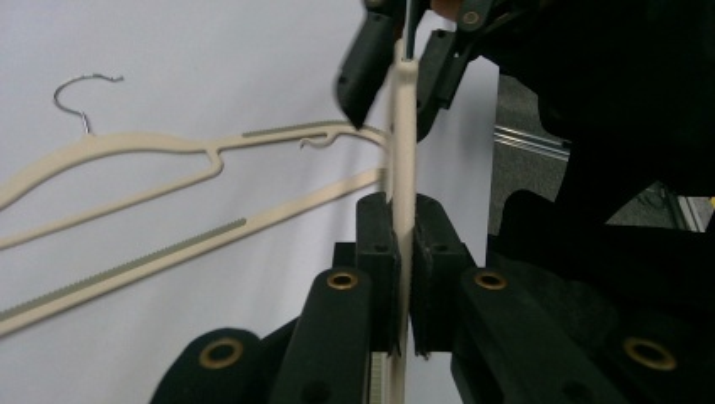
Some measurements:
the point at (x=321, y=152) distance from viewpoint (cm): 29.0
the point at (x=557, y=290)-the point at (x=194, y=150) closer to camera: point at (x=194, y=150)
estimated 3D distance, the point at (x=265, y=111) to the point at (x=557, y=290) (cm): 31.9
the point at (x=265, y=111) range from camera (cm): 31.1
